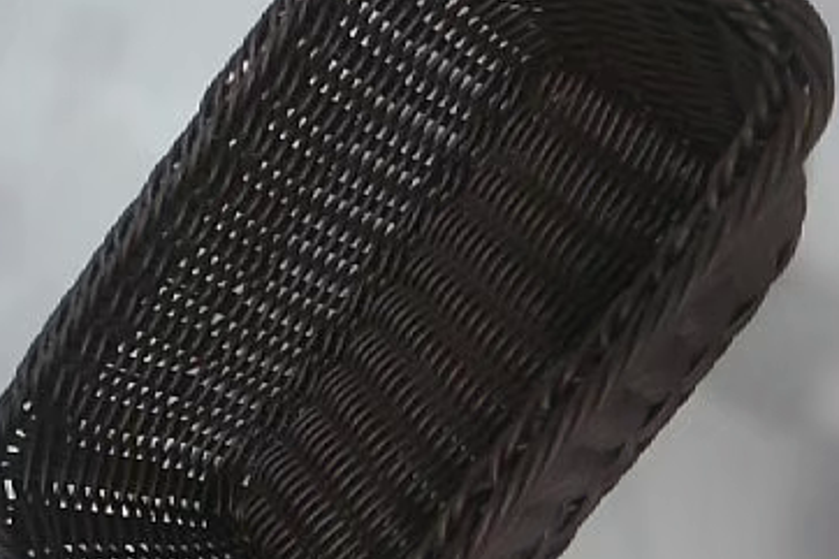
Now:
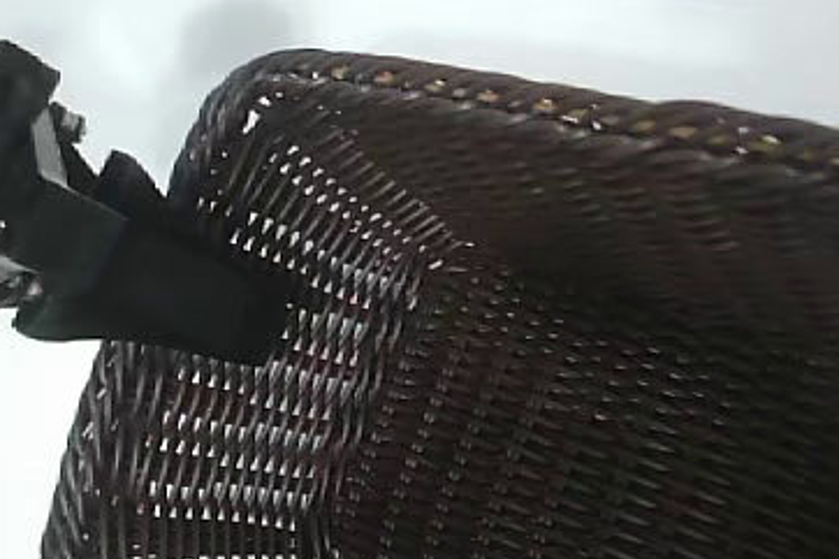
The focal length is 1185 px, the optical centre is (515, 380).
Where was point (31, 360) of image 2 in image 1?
hidden
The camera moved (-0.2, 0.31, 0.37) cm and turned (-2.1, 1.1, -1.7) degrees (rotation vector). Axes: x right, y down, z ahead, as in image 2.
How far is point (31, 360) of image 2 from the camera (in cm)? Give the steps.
In image 1: hidden, so can't triangulate
Depth by eye ≈ 53.4 cm
